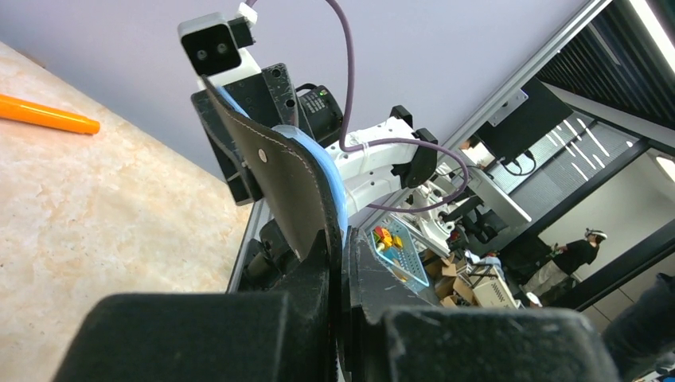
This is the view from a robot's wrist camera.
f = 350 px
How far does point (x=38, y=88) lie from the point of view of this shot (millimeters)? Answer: around 626 mm
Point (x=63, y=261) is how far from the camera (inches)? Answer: around 17 in
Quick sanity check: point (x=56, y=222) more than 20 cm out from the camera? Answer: yes
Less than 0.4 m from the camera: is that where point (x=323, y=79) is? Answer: no
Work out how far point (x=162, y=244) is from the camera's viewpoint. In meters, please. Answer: around 0.56 m
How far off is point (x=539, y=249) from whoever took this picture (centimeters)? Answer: around 412 cm
